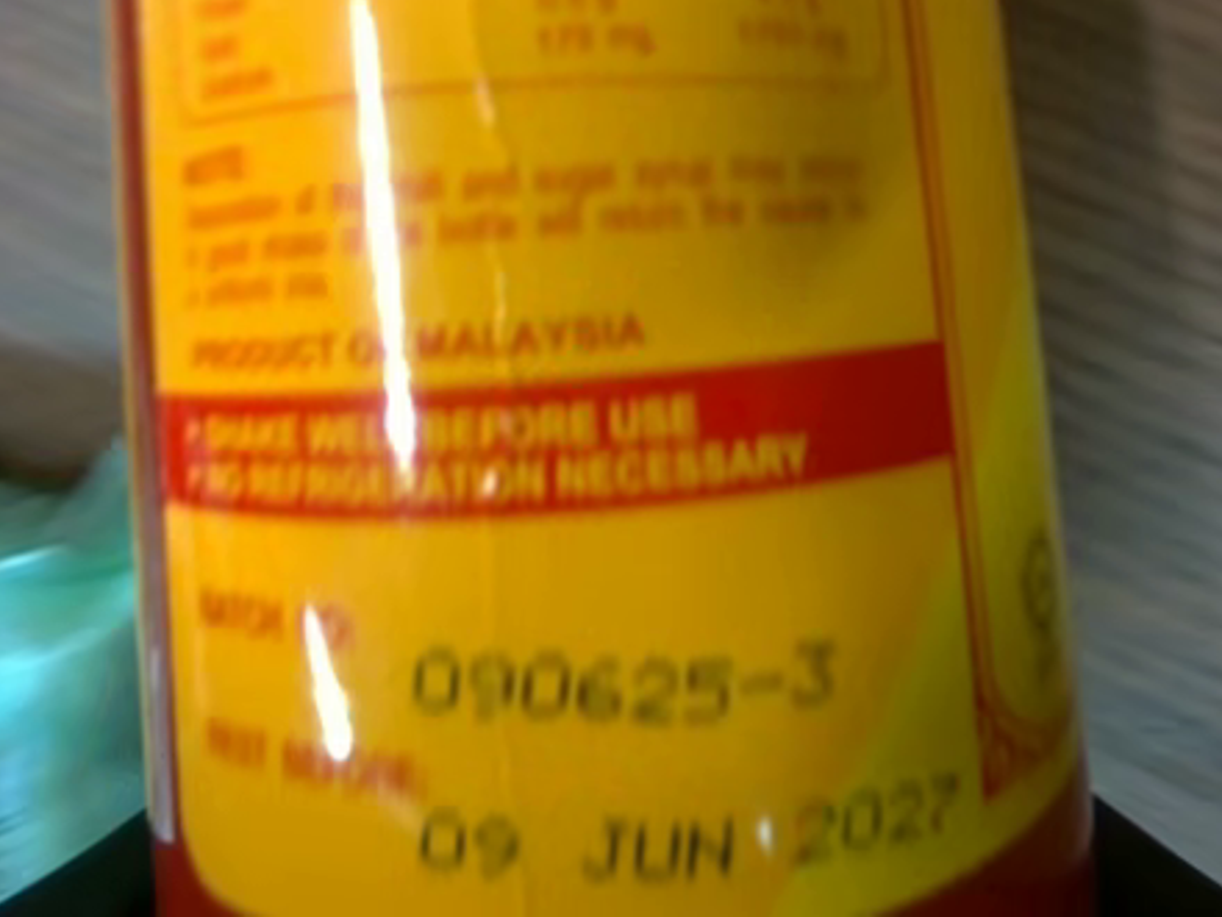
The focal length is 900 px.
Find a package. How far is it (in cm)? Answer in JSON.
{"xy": [604, 551], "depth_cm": 5.2}
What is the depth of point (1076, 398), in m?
0.089
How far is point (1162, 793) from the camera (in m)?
0.100
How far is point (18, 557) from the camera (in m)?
0.088
